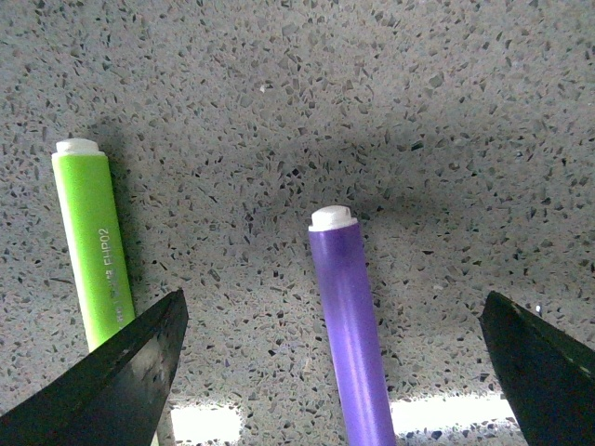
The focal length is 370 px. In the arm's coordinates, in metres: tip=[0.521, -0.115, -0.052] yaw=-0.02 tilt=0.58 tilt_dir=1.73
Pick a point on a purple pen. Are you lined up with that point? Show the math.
Purple pen: pixel (349, 317)
Spot straight below the gripper: (330, 300)
Gap right in the picture ≈ 0.006 m
Gap up in the picture ≈ -0.005 m
Picture right, in the arm's axes = (cos(yaw), sin(yaw)) = (cos(-0.02), sin(-0.02)) = (1.000, -0.020)
Picture up, in the arm's axes = (-sin(yaw), cos(yaw)) = (0.020, 1.000)
Move = gap right × picture right + gap up × picture up = 0.006 × (1.000, -0.020) + (-0.005) × (0.020, 1.000) = (0.006, -0.005) m
New position = tip + move = (0.521, -0.115) + (0.006, -0.005) = (0.527, -0.120) m
Length of the move = √(0.006² + (-0.005)²) = 0.008 m
Lined up (within 0.02 m)? 0.008 < 0.02, so yes
